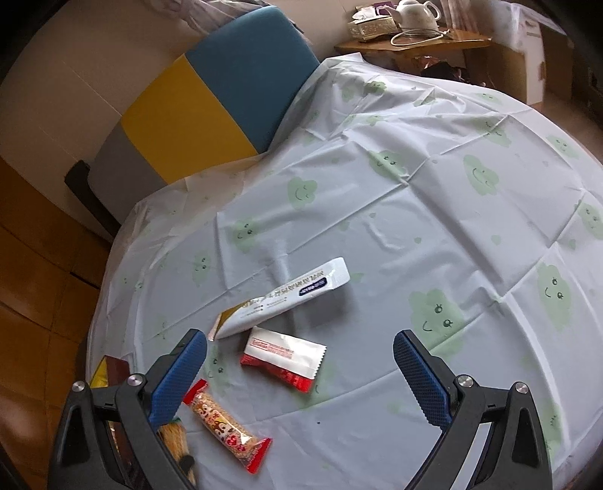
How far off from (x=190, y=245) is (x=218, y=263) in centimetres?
10.6

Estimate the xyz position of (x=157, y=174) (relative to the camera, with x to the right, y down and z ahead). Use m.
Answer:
(-0.573, -0.359, 0.759)

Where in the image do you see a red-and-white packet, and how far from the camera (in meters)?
(283, 356), 0.197 meters

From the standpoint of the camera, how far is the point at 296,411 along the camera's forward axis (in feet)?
0.588

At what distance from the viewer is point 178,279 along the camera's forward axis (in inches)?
13.98

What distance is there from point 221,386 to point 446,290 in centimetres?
25.1

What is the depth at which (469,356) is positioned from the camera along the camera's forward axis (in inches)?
5.28

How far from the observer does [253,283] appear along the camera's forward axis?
27.3 centimetres

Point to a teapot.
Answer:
(414,11)

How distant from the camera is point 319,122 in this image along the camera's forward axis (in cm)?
57.3

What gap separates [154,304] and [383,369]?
0.386 meters

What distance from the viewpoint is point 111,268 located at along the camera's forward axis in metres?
0.672

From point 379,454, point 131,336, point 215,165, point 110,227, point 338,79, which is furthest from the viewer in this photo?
point 110,227

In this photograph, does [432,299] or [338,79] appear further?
[338,79]

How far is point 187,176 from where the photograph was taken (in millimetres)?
795

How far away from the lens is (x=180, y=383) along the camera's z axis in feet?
0.247

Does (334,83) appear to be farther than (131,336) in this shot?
Yes

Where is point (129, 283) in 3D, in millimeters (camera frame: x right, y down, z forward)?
(-468, 54, 510)

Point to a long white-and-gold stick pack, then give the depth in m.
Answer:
(283, 297), 0.224 m

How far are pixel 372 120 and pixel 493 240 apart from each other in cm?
26.7
